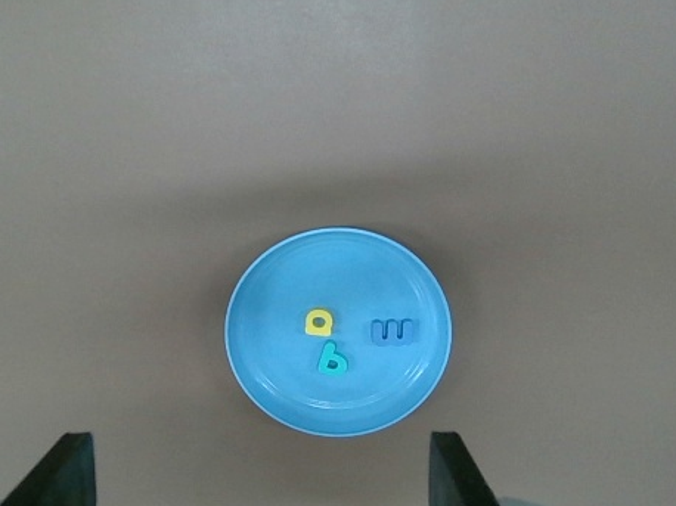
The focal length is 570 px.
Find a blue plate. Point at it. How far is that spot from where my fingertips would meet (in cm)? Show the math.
Where the fingertips would meet: pixel (263, 445), depth ≈ 16.4 cm
Blue plate: pixel (340, 322), depth ≈ 51.5 cm
Ahead = object depth - fingertip depth = 51.5 - 16.4 = 35.1 cm
Right of the fingertips ≈ 4.7 cm
Down from the fingertips ≈ 2.2 cm
Total distance = √(ahead² + right² + down²) = √(35.1² + 4.7² + 2.2²) = 35.5 cm
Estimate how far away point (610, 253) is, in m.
0.499
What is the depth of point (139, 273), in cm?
51.6
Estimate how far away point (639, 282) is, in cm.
50.4
